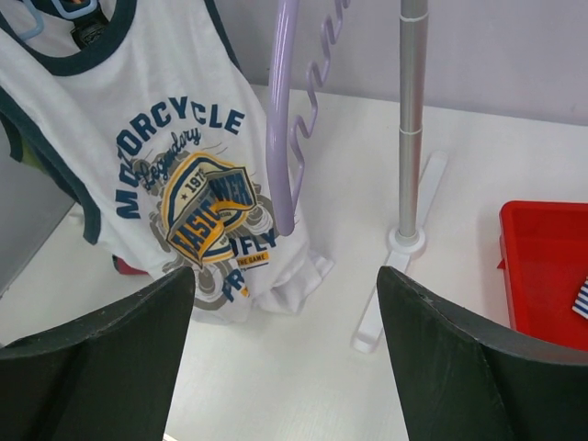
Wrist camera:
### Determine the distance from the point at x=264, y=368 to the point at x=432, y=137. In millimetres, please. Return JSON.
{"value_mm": 513}

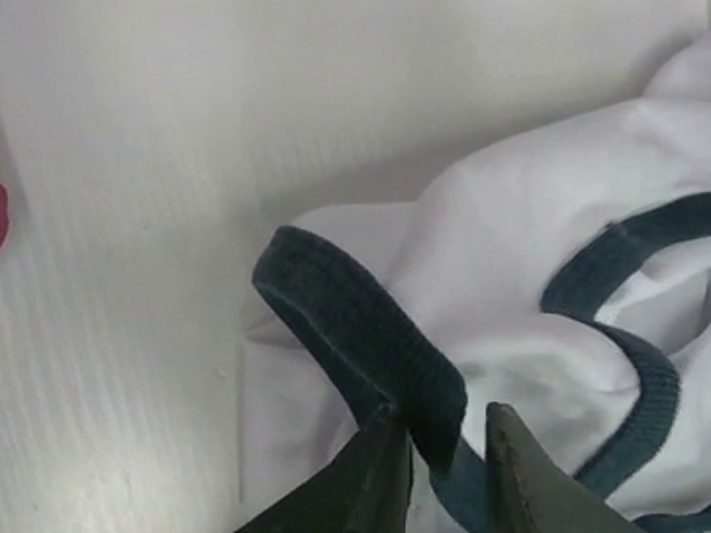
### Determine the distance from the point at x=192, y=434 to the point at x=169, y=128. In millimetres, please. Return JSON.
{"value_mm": 93}

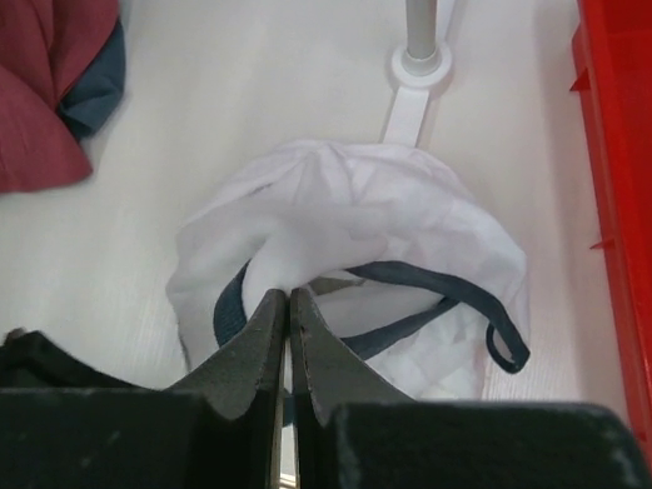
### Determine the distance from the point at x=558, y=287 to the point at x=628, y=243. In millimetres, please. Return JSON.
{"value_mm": 84}

